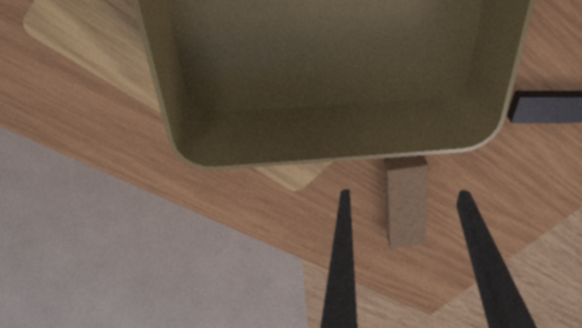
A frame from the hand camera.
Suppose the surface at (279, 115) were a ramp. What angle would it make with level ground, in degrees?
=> 90
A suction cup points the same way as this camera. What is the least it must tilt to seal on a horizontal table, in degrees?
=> 39
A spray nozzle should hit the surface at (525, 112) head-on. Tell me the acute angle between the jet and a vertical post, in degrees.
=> 0
